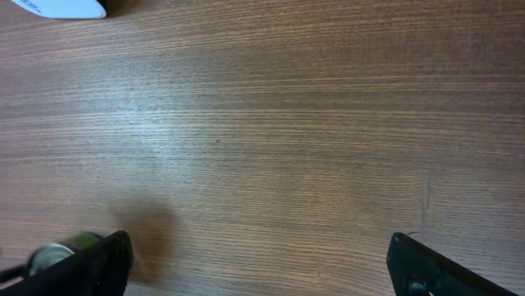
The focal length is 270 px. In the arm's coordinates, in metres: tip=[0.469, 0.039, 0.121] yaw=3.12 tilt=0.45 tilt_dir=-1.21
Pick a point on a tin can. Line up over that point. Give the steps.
Tin can: at (52, 253)
Where the gripper would land: (287, 187)
Offset right in the picture: about -0.218 m
Offset up in the picture: about -0.069 m
Picture right, in the arm's axes = (cos(yaw), sin(yaw)) = (cos(3.12), sin(3.12)) = (-1.000, 0.022)
Picture up, in the arm's axes = (-sin(yaw), cos(yaw)) = (-0.022, -1.000)
Move = offset right * picture right + offset up * picture up = -0.218 * (-1.000, 0.022) + (-0.069) * (-0.022, -1.000) = (0.220, 0.064) m
Target = tip + move = (0.469, 0.039) + (0.220, 0.064) = (0.689, 0.103) m
Distance to move = sqrt(0.220^2 + 0.064^2) = 0.229 m
Lined up to begin with (within 0.02 m)? 0.229 >= 0.02, so no
